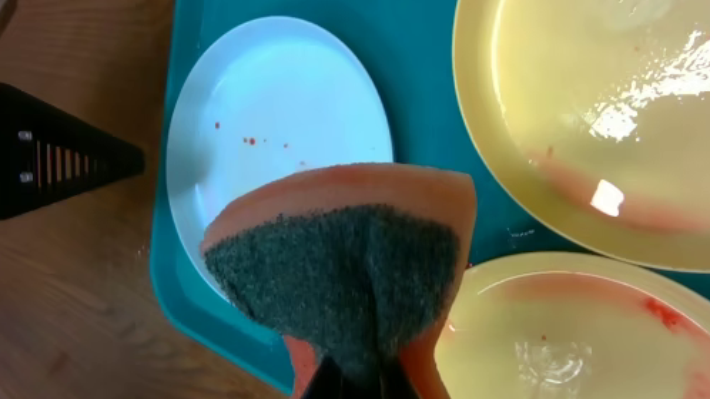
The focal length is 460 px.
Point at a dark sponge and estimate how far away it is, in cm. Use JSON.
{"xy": [340, 275], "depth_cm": 8.4}
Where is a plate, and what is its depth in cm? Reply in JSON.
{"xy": [280, 113], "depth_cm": 30.1}
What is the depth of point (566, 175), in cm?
21.2
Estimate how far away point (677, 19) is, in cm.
18.4
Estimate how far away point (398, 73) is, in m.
0.260
